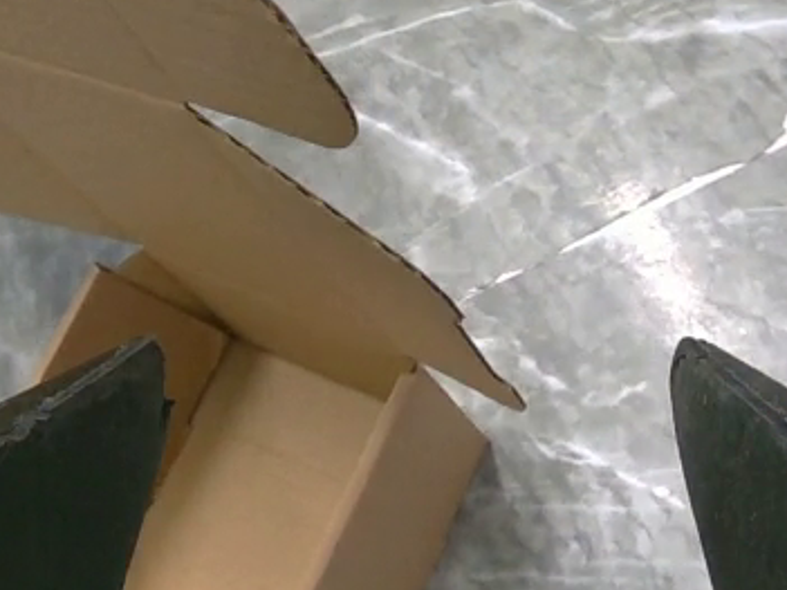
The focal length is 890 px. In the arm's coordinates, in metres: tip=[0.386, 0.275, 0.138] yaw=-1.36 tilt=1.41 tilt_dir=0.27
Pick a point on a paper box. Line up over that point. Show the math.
Paper box: at (59, 12)
Spot straight below the gripper: (583, 518)
Error right in the picture ≈ -0.036 m
Error up in the picture ≈ 0.039 m
Picture right, in the arm's axes = (cos(yaw), sin(yaw)) = (cos(-1.36), sin(-1.36)) = (0.209, -0.978)
Picture up, in the arm's axes = (-sin(yaw), cos(yaw)) = (0.978, 0.209)
Move = error right × picture right + error up × picture up = -0.036 × (0.209, -0.978) + 0.039 × (0.978, 0.209) = (0.031, 0.043) m
New position = tip + move = (0.386, 0.275) + (0.031, 0.043) = (0.417, 0.318) m
Length of the move = √(0.031² + 0.043²) = 0.053 m
Lined up to begin with (within 0.02 m)? 0.053 ≥ 0.02, so no
